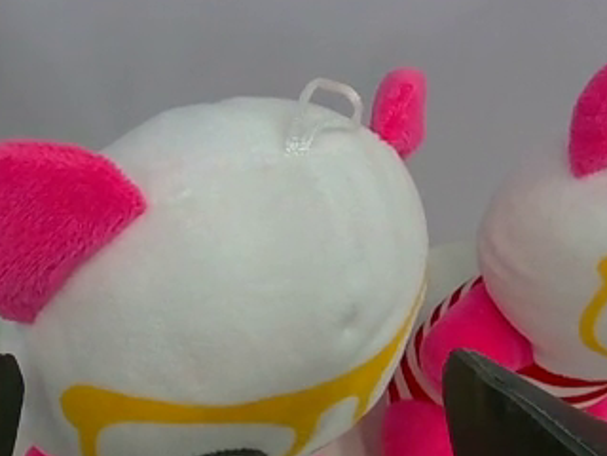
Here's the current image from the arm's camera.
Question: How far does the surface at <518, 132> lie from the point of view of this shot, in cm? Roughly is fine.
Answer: Around 75 centimeters.

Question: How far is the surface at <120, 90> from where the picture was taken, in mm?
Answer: It's 601 millimeters away.

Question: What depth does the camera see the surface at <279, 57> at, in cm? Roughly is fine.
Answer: Somewhere near 62 centimeters.

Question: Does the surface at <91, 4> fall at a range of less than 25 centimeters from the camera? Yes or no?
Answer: No

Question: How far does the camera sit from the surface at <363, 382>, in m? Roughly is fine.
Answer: 0.17 meters from the camera.

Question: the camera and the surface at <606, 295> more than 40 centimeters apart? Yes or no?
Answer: No

